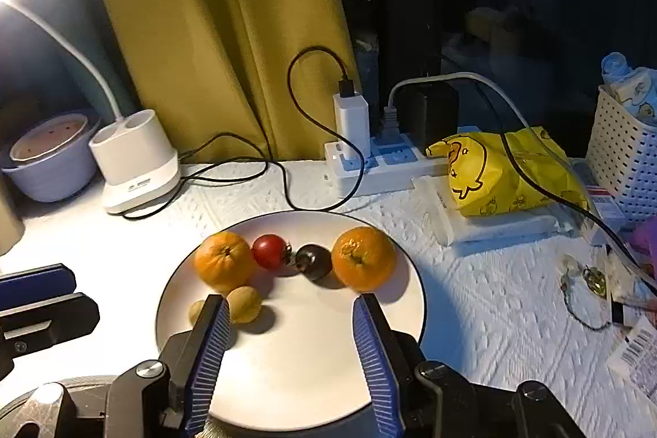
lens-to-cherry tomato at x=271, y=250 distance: 26.1 centimetres
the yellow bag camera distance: 24.9 centimetres
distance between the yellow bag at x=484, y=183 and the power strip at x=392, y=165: 10.2 centimetres
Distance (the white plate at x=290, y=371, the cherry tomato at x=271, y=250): 9.2 centimetres
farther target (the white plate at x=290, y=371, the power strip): the power strip
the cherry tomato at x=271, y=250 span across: 2.7 centimetres
